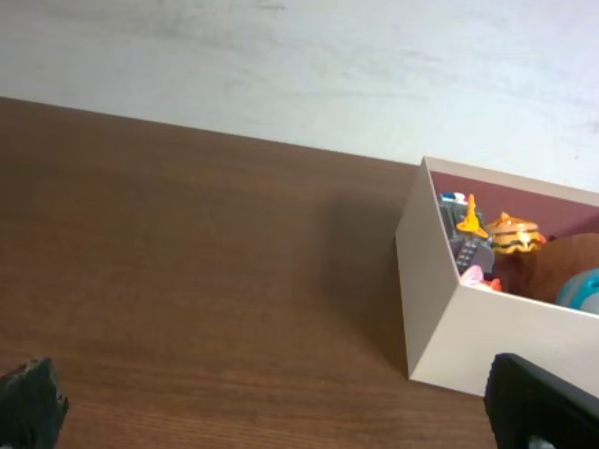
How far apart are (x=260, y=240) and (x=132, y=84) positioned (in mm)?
316

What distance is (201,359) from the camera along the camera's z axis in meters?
0.30

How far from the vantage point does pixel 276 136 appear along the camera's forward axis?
0.62 meters

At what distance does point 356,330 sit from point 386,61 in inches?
14.39

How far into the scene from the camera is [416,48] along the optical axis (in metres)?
0.56

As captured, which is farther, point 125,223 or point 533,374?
point 125,223

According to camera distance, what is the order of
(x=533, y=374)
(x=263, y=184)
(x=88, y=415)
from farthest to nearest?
(x=263, y=184), (x=88, y=415), (x=533, y=374)

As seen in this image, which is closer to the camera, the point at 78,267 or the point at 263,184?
the point at 78,267

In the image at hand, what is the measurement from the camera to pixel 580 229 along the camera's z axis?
0.43 m

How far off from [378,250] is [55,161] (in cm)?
35.7

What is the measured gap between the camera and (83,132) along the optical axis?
540mm

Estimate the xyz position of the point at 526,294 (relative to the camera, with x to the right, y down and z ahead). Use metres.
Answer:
(0.185, 0.057, 0.371)

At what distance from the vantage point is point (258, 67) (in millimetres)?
569

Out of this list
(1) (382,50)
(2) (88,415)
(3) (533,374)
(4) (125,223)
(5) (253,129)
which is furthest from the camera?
(5) (253,129)

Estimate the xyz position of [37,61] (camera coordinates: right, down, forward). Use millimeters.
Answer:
(-343, -214, 563)

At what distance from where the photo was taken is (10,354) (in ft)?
0.89

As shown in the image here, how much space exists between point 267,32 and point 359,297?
0.35 m

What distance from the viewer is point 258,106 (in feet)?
1.96

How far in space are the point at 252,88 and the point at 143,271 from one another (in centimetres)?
32.0

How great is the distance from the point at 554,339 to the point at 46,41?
2.064ft

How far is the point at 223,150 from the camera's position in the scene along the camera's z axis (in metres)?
0.57

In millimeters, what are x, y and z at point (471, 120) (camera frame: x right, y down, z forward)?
(230, -140, 606)

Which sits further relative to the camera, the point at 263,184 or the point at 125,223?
the point at 263,184
